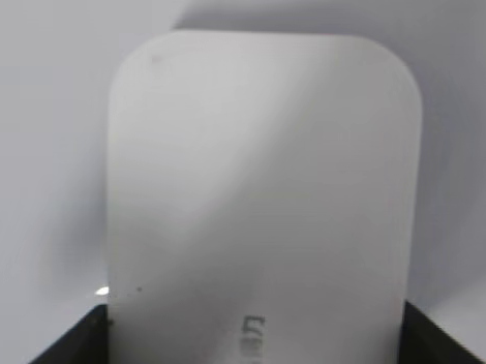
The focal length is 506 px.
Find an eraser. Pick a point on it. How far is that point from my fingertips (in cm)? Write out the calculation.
Where the fingertips would meet: pixel (248, 335), depth ≈ 12.1 cm
Eraser: pixel (262, 238), depth ≈ 10.0 cm
Forward = object depth − fingertip depth = 10.0 − 12.1 = -2.1 cm
Right of the fingertips ≈ 0.3 cm
Down from the fingertips ≈ -2.4 cm
Total distance = √(forward² + right² + down²) = √((-2.1)² + 0.3² + (-2.4)²) = 3.2 cm
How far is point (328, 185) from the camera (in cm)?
9.7
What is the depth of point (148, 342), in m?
0.10
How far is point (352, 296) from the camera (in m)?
0.10
